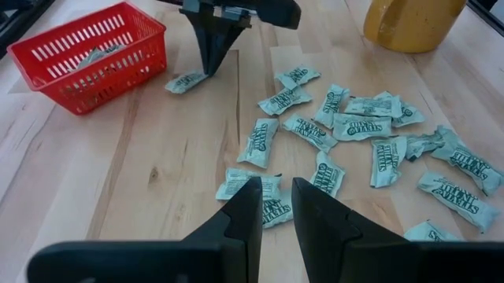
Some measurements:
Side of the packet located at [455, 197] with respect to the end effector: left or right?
Right
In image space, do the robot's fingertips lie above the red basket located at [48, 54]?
No
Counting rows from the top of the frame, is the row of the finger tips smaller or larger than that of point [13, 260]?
Smaller
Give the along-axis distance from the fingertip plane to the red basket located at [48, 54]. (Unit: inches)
Roughly 9.4 inches
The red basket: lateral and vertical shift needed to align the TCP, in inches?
10.6 inches left and 2.1 inches up
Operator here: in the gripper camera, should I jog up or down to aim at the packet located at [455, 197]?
Down
